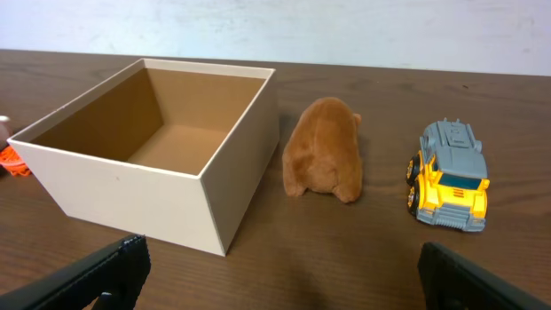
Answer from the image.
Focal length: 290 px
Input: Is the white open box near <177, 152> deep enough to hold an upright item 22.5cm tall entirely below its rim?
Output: No
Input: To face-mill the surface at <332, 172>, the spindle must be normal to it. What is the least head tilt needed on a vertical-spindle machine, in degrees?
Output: 86°
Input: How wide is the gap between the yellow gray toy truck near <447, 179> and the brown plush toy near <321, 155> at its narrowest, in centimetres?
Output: 4.6cm
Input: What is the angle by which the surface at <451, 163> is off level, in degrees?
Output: 6°
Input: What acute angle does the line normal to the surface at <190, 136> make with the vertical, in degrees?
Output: 0°
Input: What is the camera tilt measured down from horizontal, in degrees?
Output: 40°
